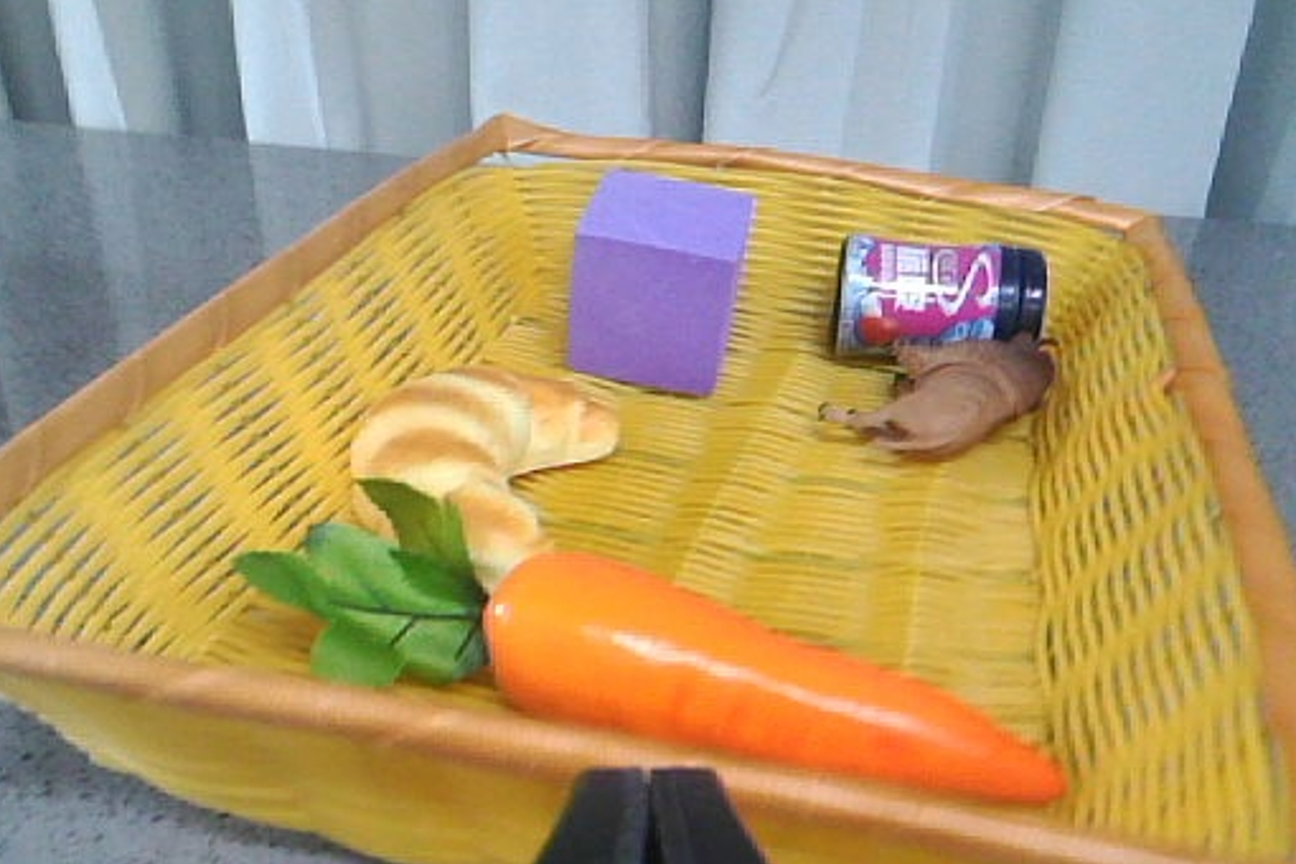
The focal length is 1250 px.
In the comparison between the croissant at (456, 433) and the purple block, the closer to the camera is the croissant.
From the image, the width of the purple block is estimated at 6.0 centimetres.
